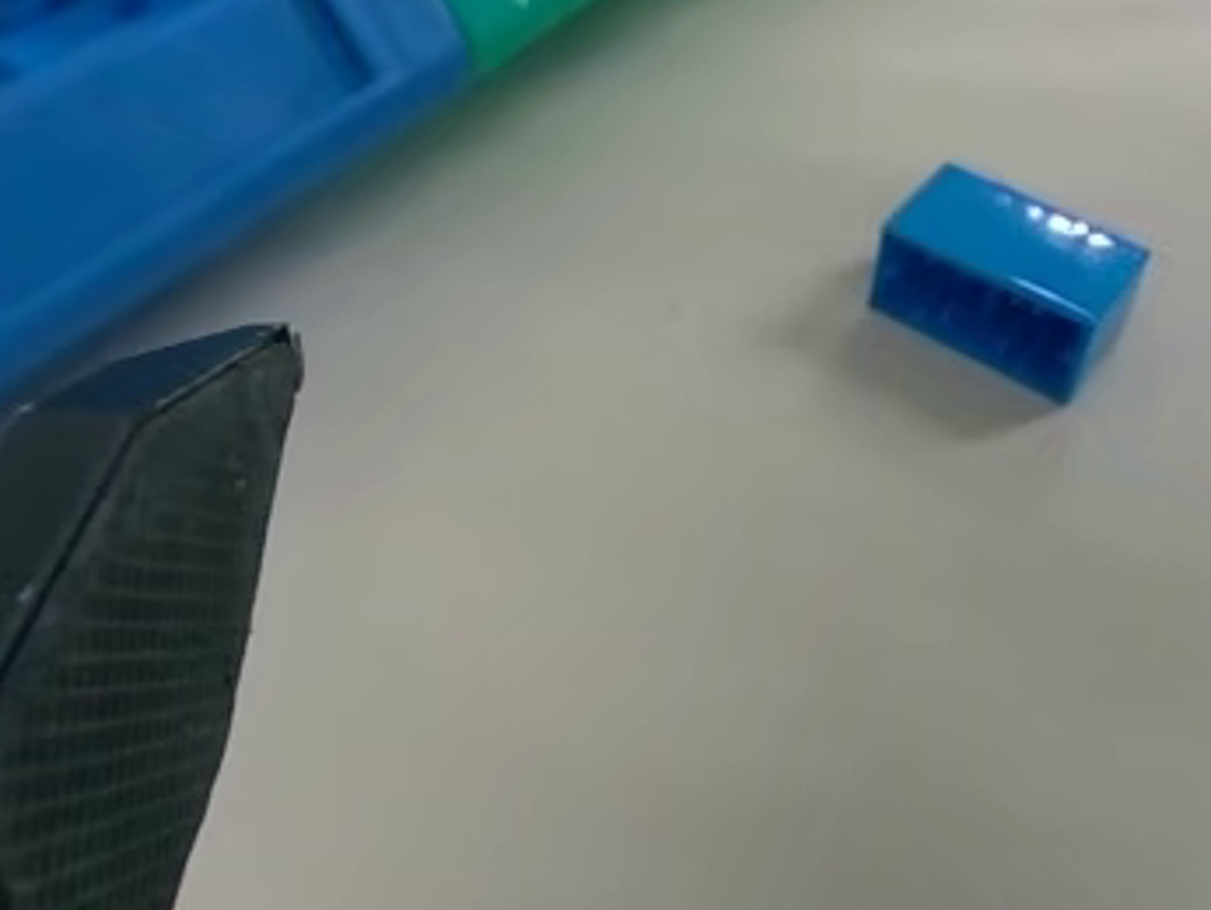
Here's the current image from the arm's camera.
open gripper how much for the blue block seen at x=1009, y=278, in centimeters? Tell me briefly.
To grasp the blue block seen at x=1009, y=278, the gripper must open about 3.3 cm.
